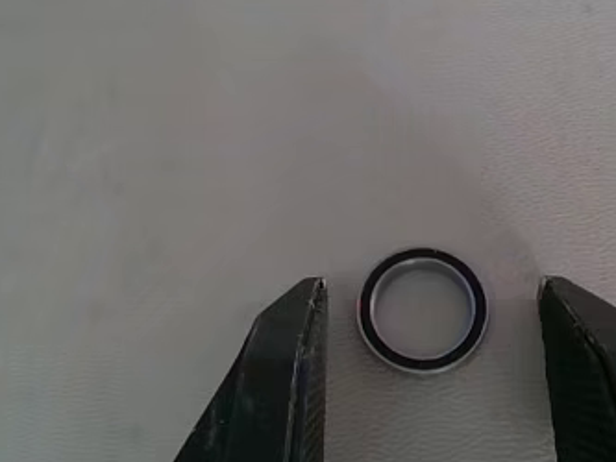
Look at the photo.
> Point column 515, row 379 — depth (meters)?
Point column 515, row 379 sits about 0.102 meters away.
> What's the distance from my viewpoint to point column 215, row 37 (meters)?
Depth: 0.133 meters.
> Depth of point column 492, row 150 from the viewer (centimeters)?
Maybe 11.7 centimeters.
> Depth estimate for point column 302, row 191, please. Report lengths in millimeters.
It's about 118 millimeters away.
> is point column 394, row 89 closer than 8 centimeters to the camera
No
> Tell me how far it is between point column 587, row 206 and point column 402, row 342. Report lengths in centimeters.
About 3.6 centimeters, straight-line.
